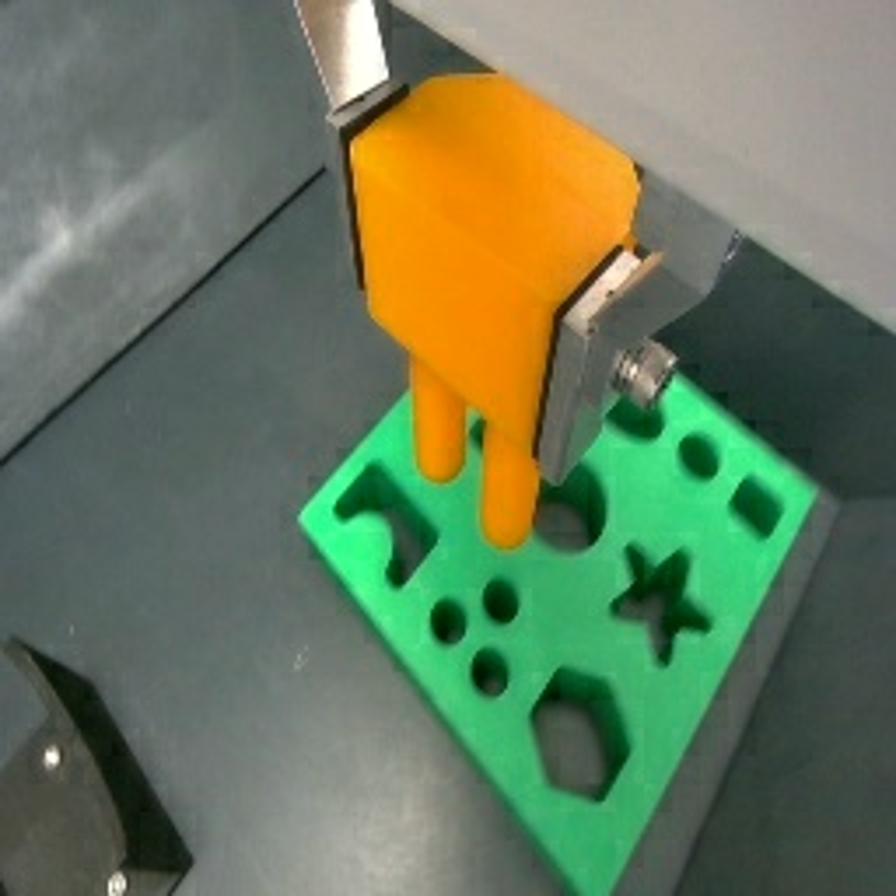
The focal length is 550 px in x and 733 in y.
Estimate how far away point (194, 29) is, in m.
0.489
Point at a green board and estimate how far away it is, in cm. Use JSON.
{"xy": [575, 666], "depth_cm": 30.1}
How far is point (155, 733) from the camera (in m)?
0.344
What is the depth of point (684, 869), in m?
0.303
